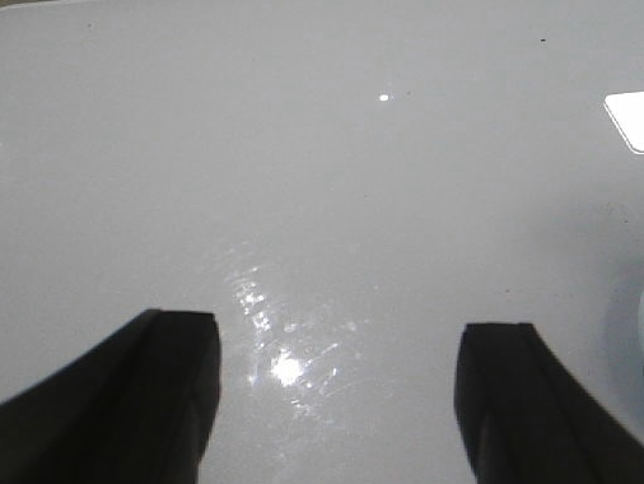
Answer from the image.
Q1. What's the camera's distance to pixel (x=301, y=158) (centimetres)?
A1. approx. 54.2 centimetres

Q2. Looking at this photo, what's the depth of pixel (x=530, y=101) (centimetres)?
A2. approx. 57.2 centimetres

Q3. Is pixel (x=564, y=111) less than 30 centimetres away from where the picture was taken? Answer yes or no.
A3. no

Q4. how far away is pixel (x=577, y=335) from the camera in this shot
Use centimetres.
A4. approx. 41.1 centimetres

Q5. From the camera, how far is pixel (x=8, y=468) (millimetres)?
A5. approx. 70 millimetres

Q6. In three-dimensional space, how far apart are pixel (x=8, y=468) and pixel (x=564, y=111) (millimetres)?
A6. approx. 570 millimetres

